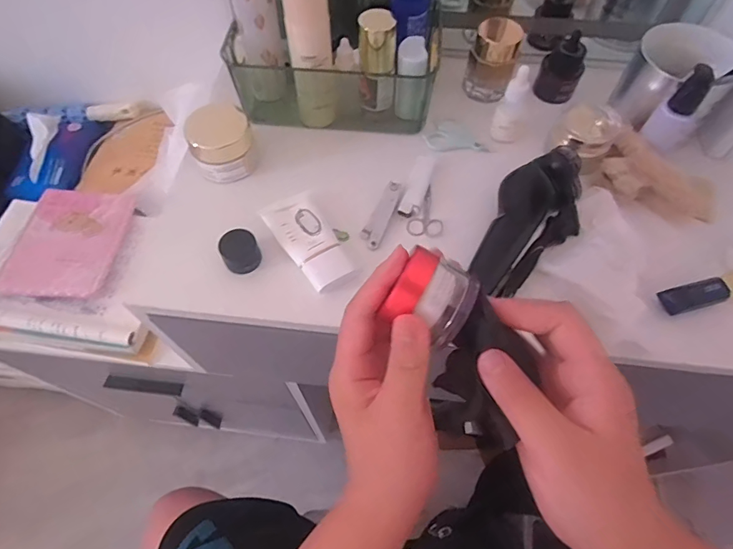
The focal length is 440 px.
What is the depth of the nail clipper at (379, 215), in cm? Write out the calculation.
Edge pixels: (399, 183), (367, 247)
Physical span ~ 7.0 cm
Span in the image = sqrt((399 - 367)**2 + (247 - 183)**2) = 72 px
Distance from the camera = focal length * physical span / span in the image = 440 * 7.0 / 72 = 42.8 cm
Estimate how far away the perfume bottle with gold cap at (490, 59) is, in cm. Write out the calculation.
Edge pixels: (504, 17), (480, 102)
Physical span ~ 10.0 cm
Span in the image = sqrt((504 - 480)**2 + (102 - 17)**2) = 88 px
Distance from the camera = focal length * physical span / span in the image = 440 * 10.0 / 88 = 50.0 cm
